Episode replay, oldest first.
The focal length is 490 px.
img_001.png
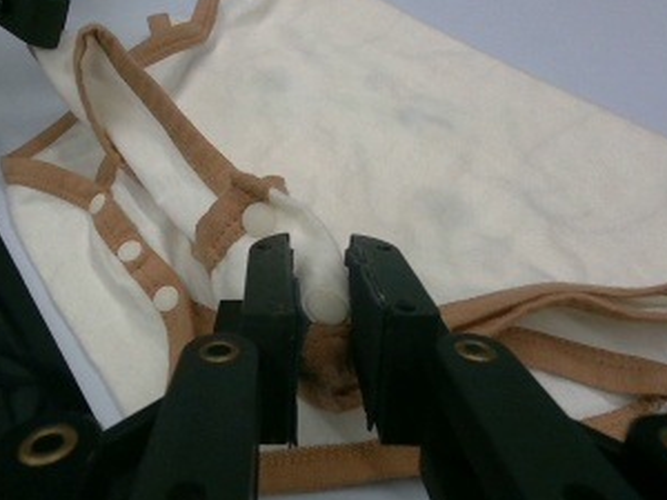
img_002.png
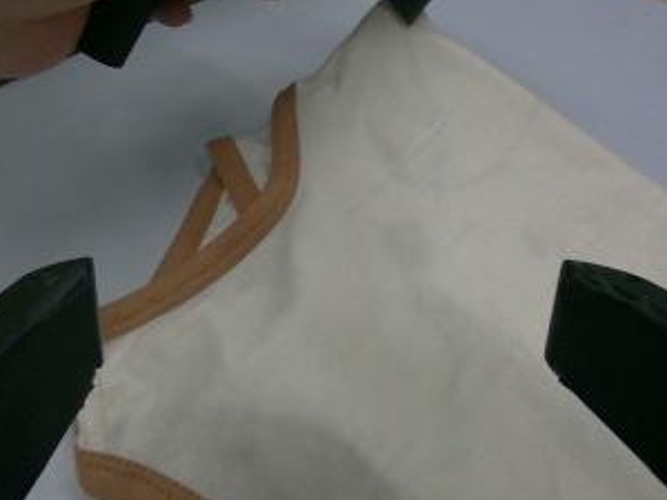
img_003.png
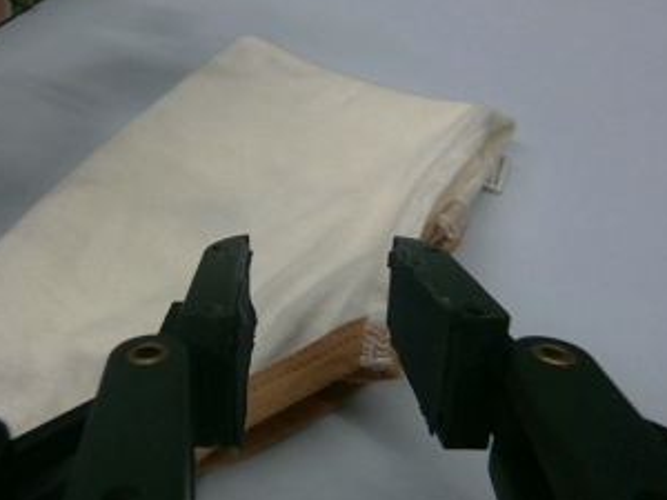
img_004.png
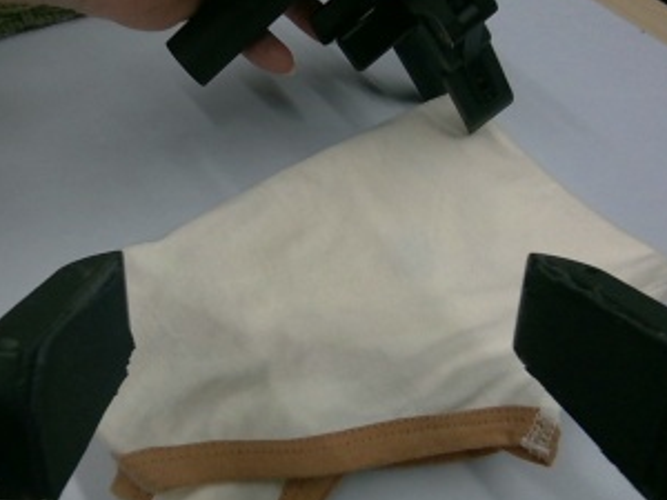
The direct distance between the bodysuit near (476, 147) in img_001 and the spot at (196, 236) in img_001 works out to twelve centimetres.
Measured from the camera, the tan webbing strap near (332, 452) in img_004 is sixteen centimetres away.
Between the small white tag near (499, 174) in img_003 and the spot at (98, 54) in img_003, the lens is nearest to the small white tag near (499, 174) in img_003.
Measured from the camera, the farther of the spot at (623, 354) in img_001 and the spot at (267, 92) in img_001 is the spot at (267, 92) in img_001.
